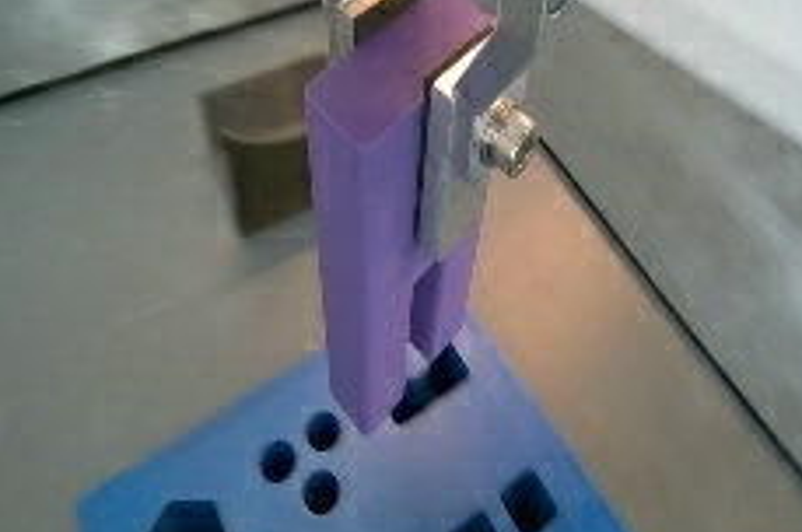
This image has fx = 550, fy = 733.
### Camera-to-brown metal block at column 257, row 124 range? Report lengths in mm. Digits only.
481

